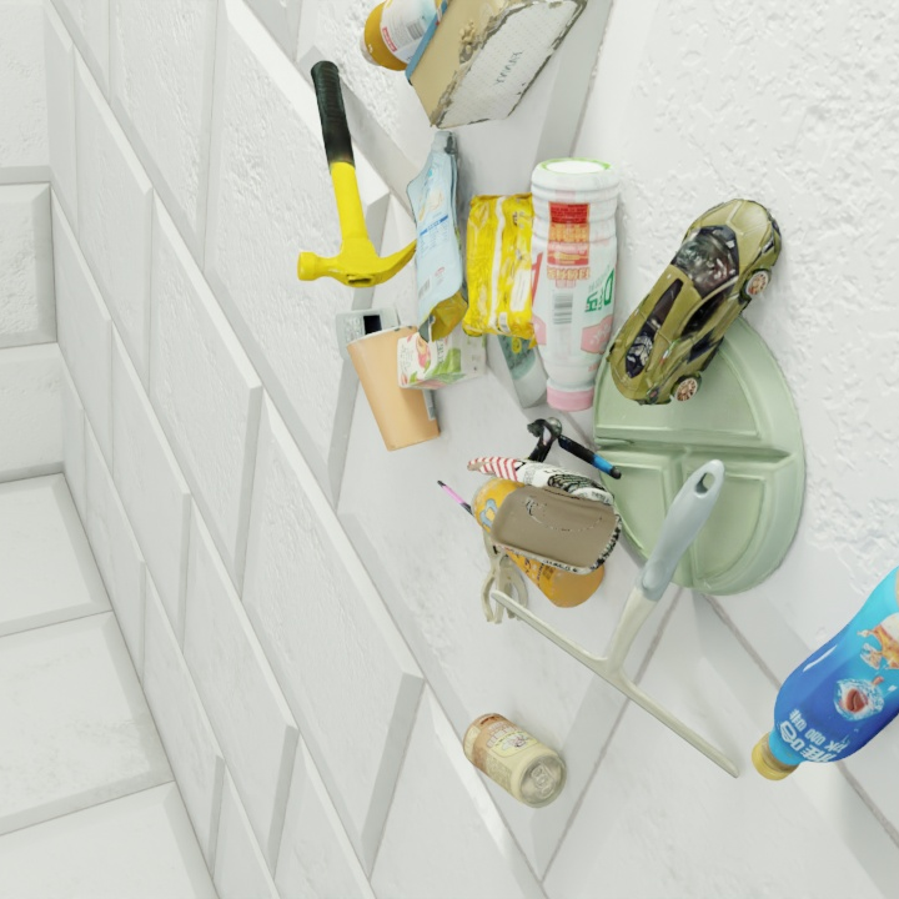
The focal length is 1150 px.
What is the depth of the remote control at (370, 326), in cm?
132.5
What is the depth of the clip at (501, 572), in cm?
113.2
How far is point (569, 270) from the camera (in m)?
0.88
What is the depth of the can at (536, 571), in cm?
103.4
